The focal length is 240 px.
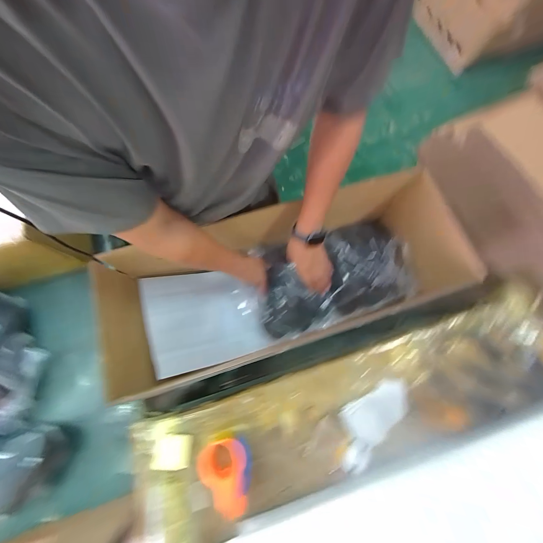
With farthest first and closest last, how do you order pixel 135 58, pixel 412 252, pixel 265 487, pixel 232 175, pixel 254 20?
pixel 412 252
pixel 265 487
pixel 232 175
pixel 254 20
pixel 135 58

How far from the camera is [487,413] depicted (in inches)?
23.16

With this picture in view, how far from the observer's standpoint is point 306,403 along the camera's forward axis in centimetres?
60.0

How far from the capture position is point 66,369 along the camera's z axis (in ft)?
2.24

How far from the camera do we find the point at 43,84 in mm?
157

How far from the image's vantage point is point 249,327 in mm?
692

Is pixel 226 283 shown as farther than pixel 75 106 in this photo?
Yes

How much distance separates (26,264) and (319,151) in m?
1.03

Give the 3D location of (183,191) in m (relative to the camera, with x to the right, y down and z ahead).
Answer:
(-0.131, -0.119, 0.359)

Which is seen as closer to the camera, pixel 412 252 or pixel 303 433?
pixel 303 433

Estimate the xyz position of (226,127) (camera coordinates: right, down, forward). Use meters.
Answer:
(-0.050, -0.159, 0.267)

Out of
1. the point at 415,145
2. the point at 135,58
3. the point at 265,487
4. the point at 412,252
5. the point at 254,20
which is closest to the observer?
the point at 135,58

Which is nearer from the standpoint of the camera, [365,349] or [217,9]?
[217,9]

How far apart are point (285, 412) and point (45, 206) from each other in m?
0.61

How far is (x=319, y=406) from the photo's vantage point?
0.60 m

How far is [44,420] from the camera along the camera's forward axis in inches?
24.29

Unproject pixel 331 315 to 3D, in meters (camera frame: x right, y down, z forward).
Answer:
(0.182, 0.135, 0.735)

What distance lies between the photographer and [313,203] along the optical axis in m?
0.49

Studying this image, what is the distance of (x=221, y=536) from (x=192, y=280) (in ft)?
1.87

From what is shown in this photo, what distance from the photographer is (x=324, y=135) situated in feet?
1.38

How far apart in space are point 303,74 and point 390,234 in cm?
59.0

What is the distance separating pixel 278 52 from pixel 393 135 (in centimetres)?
197.2

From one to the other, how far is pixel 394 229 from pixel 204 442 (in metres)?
0.76
